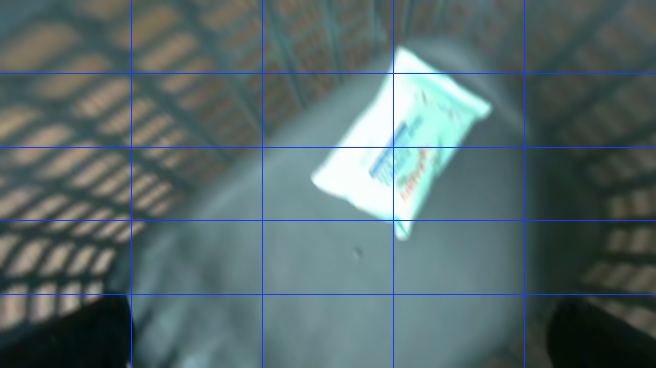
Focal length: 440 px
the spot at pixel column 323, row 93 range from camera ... 355 millimetres.
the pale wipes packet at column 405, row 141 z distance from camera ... 339 millimetres.
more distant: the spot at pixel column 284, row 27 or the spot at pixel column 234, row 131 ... The spot at pixel column 234, row 131.
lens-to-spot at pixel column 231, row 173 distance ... 356 millimetres.
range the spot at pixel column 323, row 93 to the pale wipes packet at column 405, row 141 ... 77 millimetres.
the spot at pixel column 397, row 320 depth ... 334 millimetres.
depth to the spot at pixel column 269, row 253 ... 348 millimetres.
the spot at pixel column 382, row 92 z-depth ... 359 millimetres.
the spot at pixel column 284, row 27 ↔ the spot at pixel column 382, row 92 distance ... 134 millimetres.
